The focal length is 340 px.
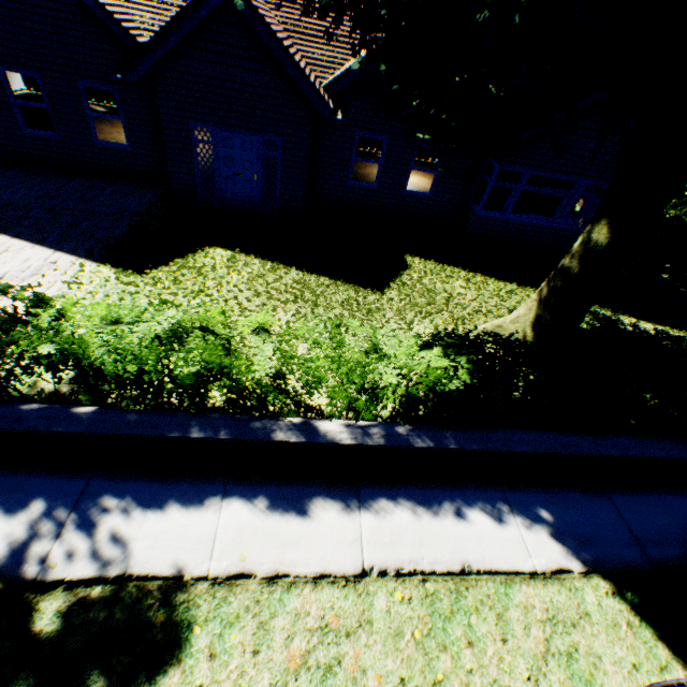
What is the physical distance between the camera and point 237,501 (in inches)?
173

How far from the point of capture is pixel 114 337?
12.9 ft

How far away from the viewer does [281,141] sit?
32.7ft

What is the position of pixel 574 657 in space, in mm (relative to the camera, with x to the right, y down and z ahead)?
(2539, 3446, 3770)

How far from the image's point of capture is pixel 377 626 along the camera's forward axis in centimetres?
369

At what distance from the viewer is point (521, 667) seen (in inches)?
143

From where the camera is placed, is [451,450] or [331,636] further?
[451,450]

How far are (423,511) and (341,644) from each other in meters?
1.80

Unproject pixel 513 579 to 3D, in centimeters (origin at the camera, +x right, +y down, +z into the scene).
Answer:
(211, 292, 425)

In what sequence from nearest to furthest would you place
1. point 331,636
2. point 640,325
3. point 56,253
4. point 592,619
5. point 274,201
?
point 331,636 < point 592,619 < point 56,253 < point 640,325 < point 274,201

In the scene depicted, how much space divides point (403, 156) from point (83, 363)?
11.1 metres

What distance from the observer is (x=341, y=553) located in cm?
416

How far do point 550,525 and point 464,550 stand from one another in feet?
4.72

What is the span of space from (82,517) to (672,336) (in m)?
13.8

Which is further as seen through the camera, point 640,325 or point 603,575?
point 640,325

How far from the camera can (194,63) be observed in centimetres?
871

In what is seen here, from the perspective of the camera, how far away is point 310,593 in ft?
12.5

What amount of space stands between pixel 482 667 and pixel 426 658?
0.60 metres

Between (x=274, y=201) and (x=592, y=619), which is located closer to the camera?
(x=592, y=619)

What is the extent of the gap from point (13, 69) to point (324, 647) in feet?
49.4

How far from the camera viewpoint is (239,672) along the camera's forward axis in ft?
10.7

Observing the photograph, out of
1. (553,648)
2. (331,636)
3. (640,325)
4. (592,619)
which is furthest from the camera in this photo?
(640,325)

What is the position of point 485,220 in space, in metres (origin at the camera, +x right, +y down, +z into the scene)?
(4.93, -4.26, 11.91)
